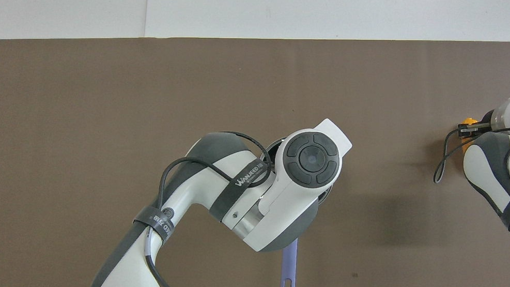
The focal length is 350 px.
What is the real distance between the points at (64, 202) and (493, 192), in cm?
92.2
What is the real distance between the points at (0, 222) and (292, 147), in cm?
84.1
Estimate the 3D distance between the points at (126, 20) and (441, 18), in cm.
83.7
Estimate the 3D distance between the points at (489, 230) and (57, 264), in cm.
103.8
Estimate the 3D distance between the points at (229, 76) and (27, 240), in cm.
63.0
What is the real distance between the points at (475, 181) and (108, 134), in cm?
83.1
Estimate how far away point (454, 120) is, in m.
0.90
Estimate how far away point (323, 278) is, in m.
0.85
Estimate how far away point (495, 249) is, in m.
0.86
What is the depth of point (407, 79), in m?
0.92
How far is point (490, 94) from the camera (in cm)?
91.7
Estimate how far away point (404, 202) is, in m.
0.88
